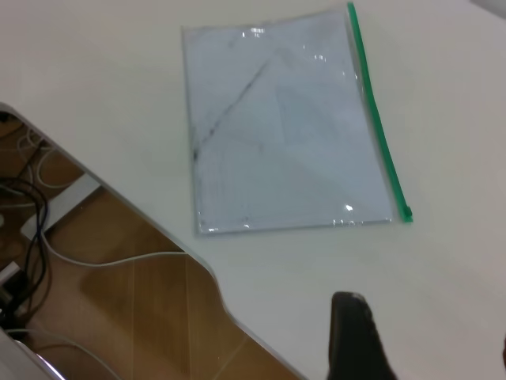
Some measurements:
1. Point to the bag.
<292, 127>
